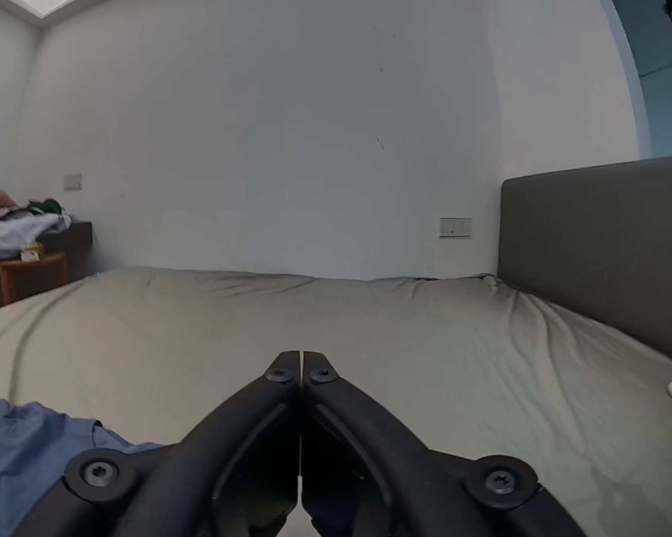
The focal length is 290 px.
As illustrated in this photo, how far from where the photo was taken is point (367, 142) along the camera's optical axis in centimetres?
128.5

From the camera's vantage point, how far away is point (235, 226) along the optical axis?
4.386ft

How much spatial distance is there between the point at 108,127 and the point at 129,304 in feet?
3.745

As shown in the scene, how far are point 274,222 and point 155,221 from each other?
0.644m

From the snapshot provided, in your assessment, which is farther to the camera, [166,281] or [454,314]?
[166,281]

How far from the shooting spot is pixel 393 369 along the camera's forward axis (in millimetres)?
615

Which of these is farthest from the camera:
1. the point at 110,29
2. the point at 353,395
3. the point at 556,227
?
the point at 110,29

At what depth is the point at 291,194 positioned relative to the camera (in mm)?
1318

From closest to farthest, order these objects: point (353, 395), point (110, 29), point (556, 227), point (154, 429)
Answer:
point (353, 395) → point (154, 429) → point (556, 227) → point (110, 29)

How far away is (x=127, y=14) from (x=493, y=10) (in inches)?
88.19

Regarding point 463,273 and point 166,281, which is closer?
point 166,281

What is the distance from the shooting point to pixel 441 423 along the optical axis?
0.435 meters

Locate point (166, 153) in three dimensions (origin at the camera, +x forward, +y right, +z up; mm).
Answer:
(1244, -862, 569)

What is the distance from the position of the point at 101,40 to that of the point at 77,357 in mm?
1971

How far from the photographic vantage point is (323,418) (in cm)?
8.1

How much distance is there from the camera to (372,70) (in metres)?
1.210

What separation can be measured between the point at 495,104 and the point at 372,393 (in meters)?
1.532

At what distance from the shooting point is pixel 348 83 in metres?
1.221

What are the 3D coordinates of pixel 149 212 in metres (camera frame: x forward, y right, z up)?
(1.300, -0.971, 0.269)

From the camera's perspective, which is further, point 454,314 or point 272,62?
point 272,62

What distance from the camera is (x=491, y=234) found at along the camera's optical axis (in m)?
1.398

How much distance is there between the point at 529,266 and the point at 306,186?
1.074 meters

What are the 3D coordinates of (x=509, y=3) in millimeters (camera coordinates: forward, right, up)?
(880, 940, 1259)
